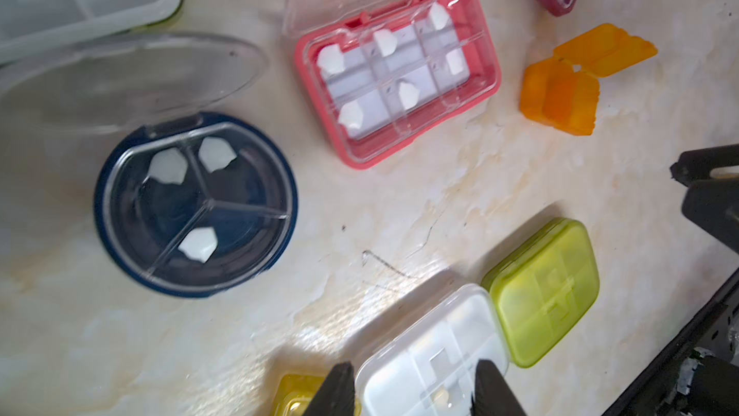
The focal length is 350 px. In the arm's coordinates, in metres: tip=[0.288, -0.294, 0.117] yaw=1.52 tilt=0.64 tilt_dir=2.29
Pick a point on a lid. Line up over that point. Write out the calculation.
Lid: pixel (126, 82)
Going straight down, the gripper lands at: (317, 286)
Offset right in the picture ≈ -0.078 m
Offset up in the picture ≈ 0.092 m
Picture right, in the arm's axes = (cos(yaw), sin(yaw)) = (cos(1.52), sin(1.52)) = (0.051, 0.999)
Picture up, in the arm's axes = (-sin(yaw), cos(yaw)) = (-0.999, 0.051)
Move = offset right × picture right + offset up × picture up = -0.078 × (0.051, 0.999) + 0.092 × (-0.999, 0.051) = (-0.096, -0.073) m
New position = tip + move = (0.288, -0.294) + (-0.096, -0.073) = (0.192, -0.367) m
Distance to move = √((-0.096)² + (-0.073)²) = 0.121 m
Already lined up (within 0.02 m)? 0.121 ≥ 0.02, so no
